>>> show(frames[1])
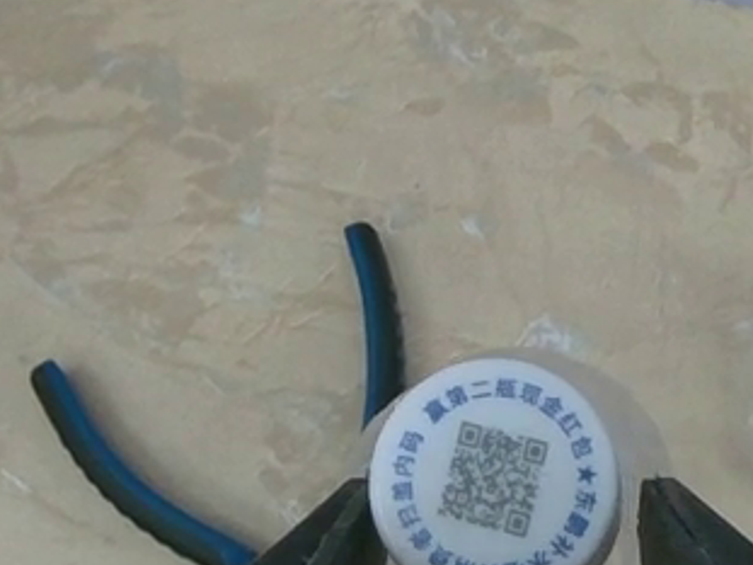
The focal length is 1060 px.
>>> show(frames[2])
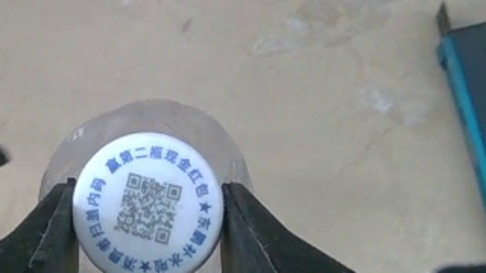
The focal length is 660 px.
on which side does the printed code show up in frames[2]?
left
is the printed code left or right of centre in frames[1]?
right
